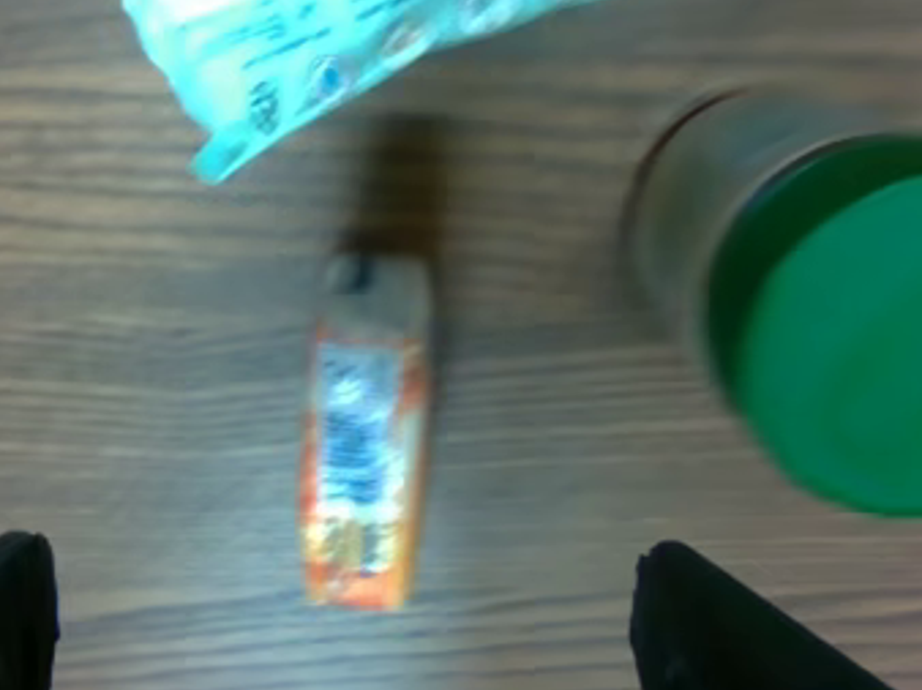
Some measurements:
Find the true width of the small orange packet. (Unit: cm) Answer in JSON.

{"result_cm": 2.7}

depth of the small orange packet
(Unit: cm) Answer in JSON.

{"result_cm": 18.7}

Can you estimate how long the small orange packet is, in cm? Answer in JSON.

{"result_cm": 8.3}

